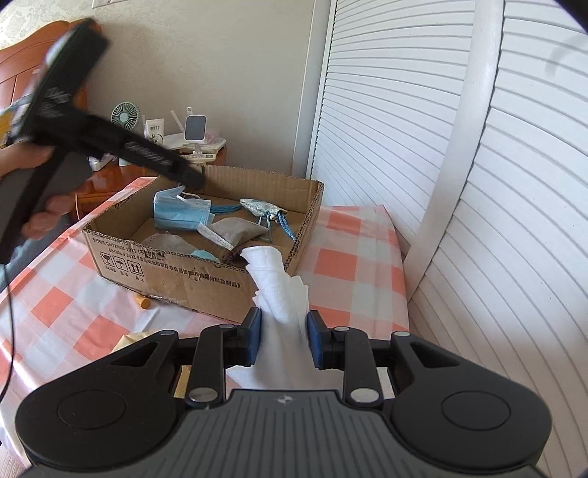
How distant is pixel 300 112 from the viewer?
0.996 meters

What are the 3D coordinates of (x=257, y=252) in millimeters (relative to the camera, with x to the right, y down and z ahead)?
(-14, -1, 154)

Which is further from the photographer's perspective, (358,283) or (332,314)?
(358,283)

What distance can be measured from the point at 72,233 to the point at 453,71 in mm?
669

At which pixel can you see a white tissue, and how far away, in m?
(279, 291), 0.138 m

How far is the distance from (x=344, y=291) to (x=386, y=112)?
411 mm

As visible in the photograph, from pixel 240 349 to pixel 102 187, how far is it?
0.786 m

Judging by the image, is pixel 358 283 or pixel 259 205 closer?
pixel 358 283

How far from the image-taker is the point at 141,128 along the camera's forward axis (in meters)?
0.830

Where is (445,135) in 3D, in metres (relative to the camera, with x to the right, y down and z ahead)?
(0.245, -0.180, 0.337)

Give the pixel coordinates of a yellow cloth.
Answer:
[136, 338]

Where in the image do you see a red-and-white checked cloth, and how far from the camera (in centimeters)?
[338,257], 39.7 centimeters

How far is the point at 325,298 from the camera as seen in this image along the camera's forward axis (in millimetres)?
332

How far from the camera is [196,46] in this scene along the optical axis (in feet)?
2.474

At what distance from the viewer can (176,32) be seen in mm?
697

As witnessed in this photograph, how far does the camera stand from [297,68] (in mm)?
884

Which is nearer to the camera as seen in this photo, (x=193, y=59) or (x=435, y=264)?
(x=435, y=264)

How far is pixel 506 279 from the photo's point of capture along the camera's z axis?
23.3cm

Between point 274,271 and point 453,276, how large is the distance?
298 mm

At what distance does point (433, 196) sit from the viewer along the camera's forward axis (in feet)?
1.189
